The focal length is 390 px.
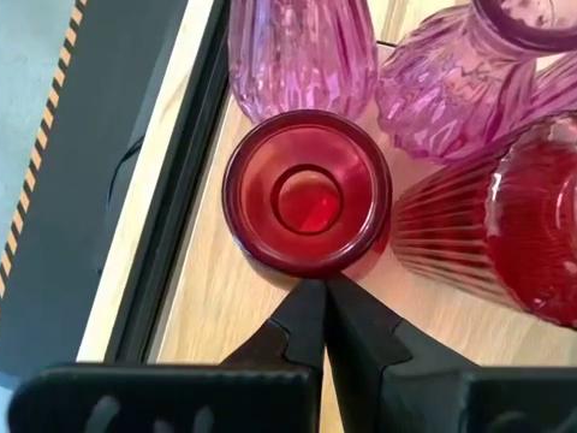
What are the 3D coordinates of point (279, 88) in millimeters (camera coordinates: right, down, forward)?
(-3, -48, 145)

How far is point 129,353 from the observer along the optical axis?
0.228m

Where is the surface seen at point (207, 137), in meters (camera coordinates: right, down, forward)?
(-0.047, -0.045, 0.224)

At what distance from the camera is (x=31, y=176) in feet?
3.770

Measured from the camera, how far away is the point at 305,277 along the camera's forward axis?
0.099 metres

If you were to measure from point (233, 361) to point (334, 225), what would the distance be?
0.049 metres

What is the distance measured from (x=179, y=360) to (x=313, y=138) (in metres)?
0.150

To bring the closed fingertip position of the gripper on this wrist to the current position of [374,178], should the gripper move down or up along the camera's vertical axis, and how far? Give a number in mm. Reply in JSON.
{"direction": "up", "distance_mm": 30}

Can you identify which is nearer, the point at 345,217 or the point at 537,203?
the point at 537,203

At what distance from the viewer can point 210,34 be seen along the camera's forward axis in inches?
9.28

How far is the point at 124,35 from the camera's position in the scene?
1.151 meters

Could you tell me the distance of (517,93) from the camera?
0.124 meters

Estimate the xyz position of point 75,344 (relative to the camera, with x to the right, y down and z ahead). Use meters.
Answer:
(-0.603, 0.362, 1.094)

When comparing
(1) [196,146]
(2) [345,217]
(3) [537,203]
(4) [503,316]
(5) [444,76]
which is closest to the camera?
(3) [537,203]

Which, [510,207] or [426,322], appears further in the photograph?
[426,322]

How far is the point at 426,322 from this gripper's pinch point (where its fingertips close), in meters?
0.106

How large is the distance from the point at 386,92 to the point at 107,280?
0.196m

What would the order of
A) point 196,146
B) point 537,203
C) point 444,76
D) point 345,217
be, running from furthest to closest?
point 196,146, point 444,76, point 345,217, point 537,203

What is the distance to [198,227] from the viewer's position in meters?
0.203

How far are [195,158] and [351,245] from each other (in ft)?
0.494

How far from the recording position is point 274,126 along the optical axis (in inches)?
4.00

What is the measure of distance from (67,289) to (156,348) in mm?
1067

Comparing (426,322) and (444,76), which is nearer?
(444,76)

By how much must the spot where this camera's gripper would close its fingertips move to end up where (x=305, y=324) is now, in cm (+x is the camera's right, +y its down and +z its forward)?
(-0.8, 0.0, -3.7)

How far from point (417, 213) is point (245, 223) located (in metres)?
0.071

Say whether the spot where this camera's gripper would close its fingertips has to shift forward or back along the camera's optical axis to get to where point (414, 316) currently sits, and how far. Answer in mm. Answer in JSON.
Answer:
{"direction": "forward", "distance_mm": 83}

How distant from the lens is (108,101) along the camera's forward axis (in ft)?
3.741
